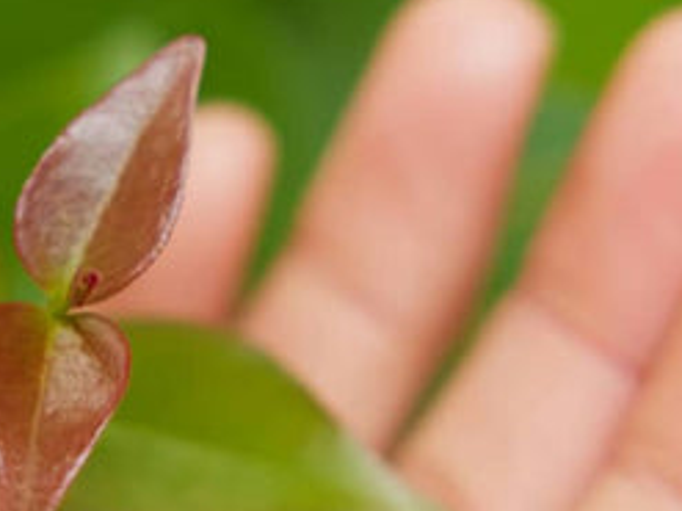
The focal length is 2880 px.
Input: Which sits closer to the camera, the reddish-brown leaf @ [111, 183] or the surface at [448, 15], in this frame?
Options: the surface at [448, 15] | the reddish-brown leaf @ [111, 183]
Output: the reddish-brown leaf @ [111, 183]
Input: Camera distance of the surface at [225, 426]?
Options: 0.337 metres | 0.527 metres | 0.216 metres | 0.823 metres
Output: 0.216 metres
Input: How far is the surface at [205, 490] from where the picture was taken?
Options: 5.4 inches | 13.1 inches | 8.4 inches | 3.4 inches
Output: 8.4 inches
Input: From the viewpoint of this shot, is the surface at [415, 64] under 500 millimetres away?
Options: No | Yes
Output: Yes
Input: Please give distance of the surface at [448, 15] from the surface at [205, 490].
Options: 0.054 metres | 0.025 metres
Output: 0.054 metres
